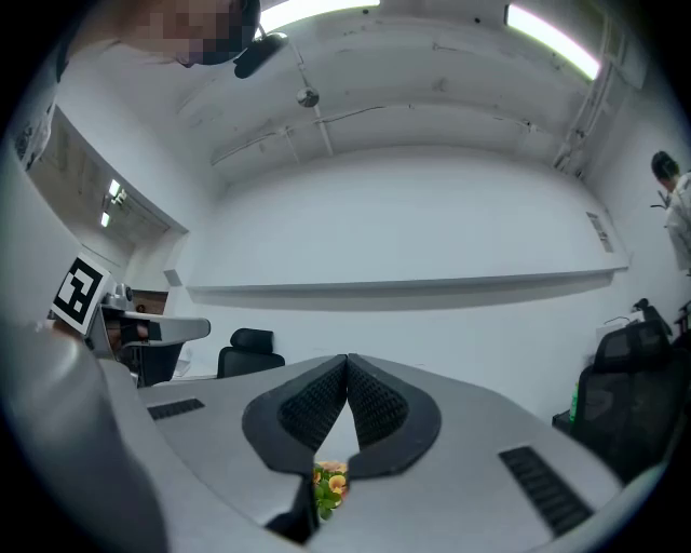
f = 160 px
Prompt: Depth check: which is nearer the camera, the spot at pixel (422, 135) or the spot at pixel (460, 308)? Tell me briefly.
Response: That would be the spot at pixel (460, 308).

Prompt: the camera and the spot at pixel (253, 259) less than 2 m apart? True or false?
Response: true

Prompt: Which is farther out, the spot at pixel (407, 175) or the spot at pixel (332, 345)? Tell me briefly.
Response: The more distant is the spot at pixel (407, 175).

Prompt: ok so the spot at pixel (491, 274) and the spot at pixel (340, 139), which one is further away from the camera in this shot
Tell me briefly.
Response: That would be the spot at pixel (340, 139).

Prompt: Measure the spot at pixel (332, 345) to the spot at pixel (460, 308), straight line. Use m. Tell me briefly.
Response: 0.91 m or so.

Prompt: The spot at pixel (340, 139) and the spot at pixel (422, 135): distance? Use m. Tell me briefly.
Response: roughly 0.96 m

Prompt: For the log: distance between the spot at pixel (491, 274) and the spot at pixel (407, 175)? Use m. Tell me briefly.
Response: ~1.12 m

